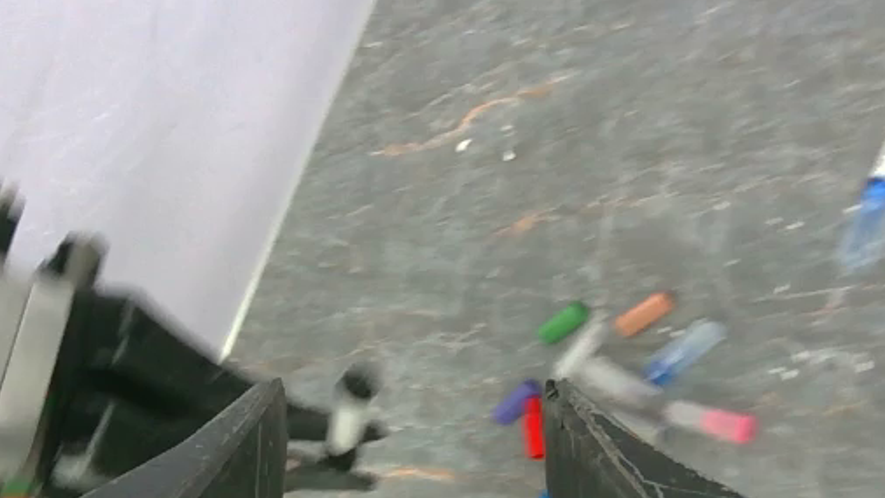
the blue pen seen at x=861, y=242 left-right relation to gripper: Right
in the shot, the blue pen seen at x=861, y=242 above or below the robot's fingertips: Above
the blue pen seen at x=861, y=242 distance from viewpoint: 35 cm
